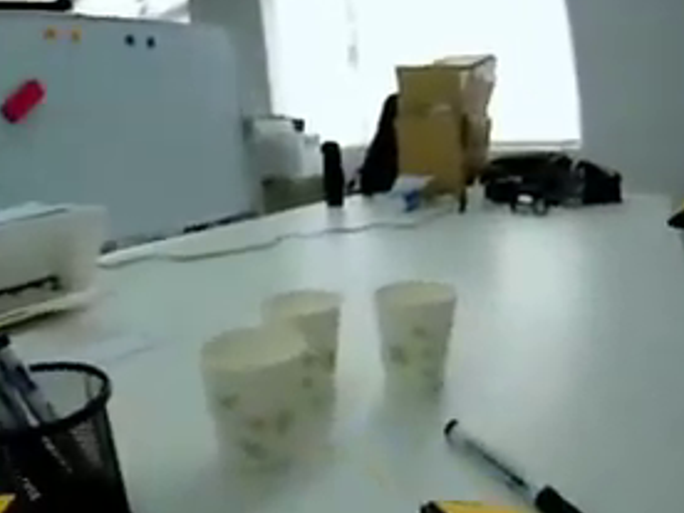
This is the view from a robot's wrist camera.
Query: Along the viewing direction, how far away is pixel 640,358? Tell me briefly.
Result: 45.6 centimetres from the camera.
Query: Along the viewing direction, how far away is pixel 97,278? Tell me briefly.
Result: 91.5 centimetres from the camera.
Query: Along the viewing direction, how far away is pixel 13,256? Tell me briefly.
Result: 69.2 centimetres from the camera.
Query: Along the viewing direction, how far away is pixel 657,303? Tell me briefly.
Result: 59.2 centimetres from the camera.
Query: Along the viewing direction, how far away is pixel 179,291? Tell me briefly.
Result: 80.9 centimetres from the camera.
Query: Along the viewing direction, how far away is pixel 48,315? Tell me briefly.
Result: 69.7 centimetres from the camera.
